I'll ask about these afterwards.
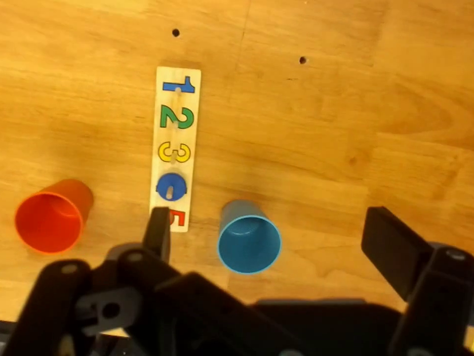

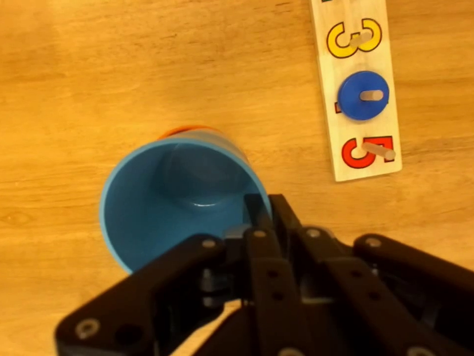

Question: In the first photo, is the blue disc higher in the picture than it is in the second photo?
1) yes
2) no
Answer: 2) no

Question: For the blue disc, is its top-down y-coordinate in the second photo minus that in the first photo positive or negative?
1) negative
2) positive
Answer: 1) negative

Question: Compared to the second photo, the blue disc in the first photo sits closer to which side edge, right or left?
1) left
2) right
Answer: 1) left

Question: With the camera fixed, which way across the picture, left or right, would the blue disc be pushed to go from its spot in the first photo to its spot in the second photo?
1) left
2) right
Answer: 2) right

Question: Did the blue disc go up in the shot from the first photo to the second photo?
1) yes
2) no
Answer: 1) yes

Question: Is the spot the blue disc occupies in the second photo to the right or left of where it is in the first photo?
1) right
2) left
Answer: 1) right

